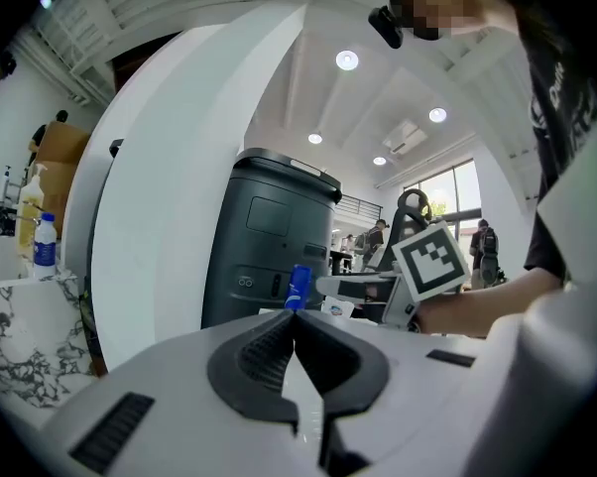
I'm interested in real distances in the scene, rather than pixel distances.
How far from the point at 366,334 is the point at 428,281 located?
10.6cm

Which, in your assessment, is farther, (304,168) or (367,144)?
(367,144)

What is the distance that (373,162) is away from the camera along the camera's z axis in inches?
229.40

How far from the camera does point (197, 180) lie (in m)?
0.270

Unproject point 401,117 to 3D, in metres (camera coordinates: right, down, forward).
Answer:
(3.350, -3.890, 3.493)

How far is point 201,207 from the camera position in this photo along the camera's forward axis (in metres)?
0.318

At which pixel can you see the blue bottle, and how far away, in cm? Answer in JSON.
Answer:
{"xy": [298, 287], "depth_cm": 35.1}

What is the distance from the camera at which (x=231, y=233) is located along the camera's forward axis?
1.640 ft

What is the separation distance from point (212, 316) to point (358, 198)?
6.916 m

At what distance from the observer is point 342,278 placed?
0.199 metres

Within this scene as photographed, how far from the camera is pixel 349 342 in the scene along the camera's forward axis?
0.063 metres

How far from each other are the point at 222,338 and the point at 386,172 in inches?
303.94

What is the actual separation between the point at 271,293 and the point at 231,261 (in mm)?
190

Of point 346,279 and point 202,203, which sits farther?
point 202,203

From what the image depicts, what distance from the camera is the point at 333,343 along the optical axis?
0.069 m

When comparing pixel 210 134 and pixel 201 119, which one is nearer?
pixel 201 119

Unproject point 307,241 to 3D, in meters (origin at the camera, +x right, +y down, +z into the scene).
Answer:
(0.039, 0.012, 0.617)

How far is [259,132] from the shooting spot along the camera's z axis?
531.4 centimetres
